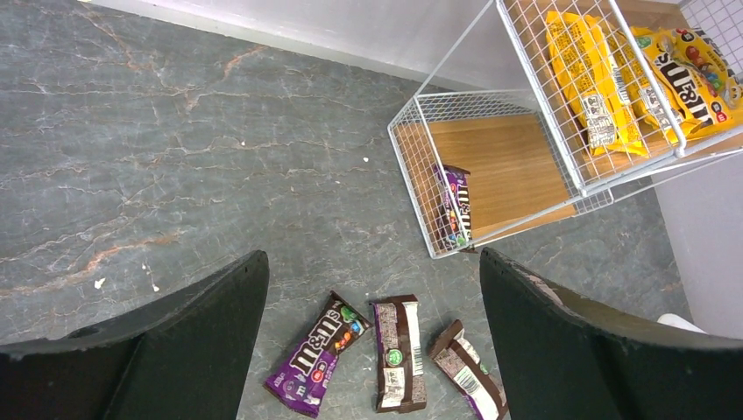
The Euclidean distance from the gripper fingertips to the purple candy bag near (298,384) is 28.1 centimetres.
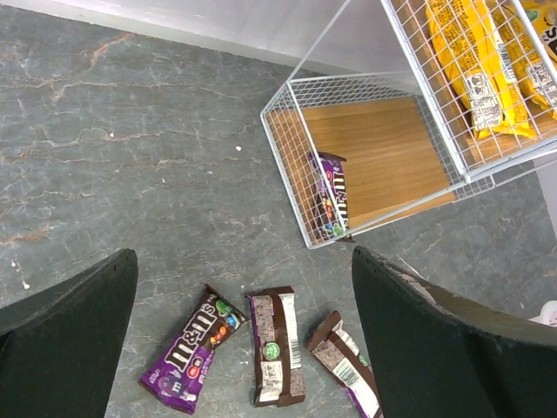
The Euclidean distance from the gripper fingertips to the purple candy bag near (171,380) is 26.9 centimetres.
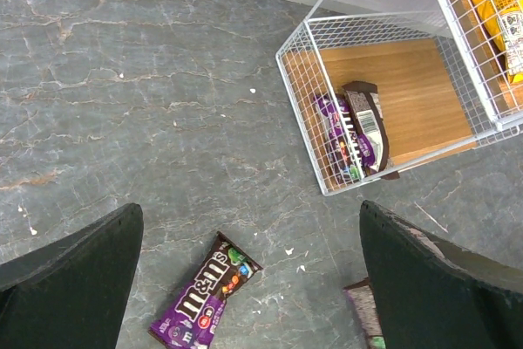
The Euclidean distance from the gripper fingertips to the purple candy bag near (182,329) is 25.6 centimetres.
